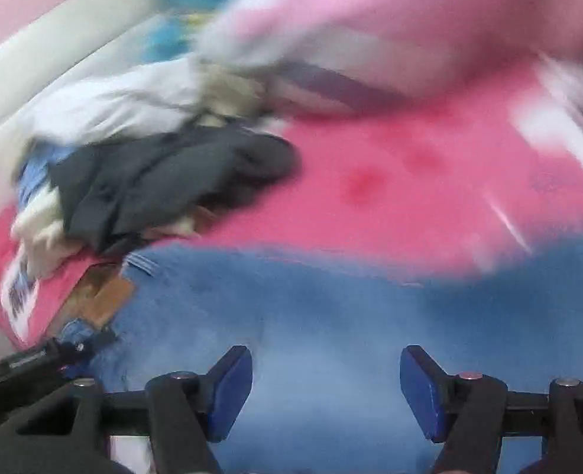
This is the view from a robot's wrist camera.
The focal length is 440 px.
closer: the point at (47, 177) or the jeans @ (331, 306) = the jeans @ (331, 306)
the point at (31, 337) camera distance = 53.1 cm
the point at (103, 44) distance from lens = 113.0 cm
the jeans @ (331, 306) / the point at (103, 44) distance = 116.9 cm
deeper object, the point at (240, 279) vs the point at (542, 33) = the point at (542, 33)
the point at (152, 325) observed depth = 39.1 cm
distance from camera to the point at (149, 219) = 50.4 cm
